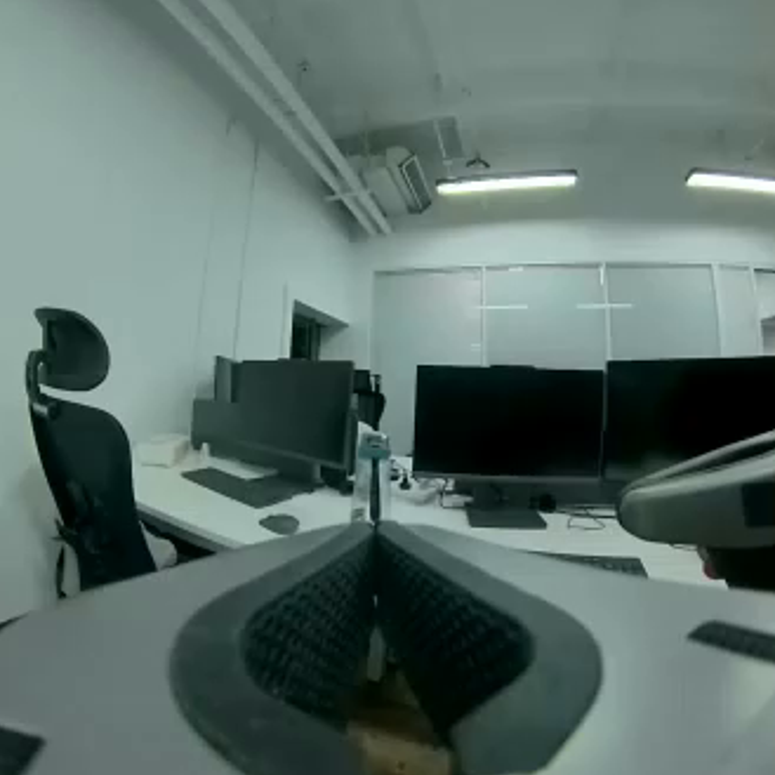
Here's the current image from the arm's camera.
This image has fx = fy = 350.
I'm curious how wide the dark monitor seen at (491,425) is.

0.32 m

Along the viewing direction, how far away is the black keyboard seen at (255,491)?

1.05 m

